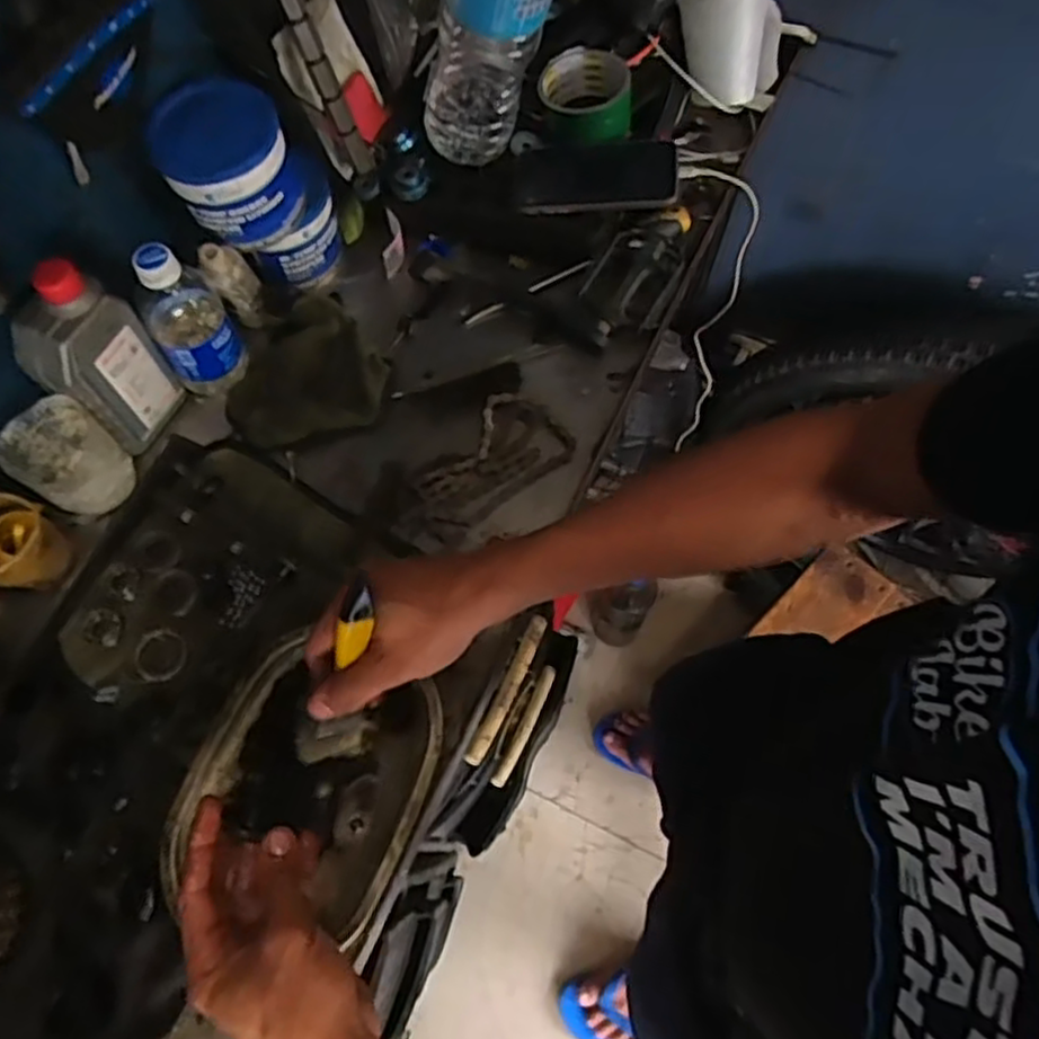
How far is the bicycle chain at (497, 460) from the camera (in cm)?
66.4
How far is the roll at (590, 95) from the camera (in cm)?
74.9
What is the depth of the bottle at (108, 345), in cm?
62.7
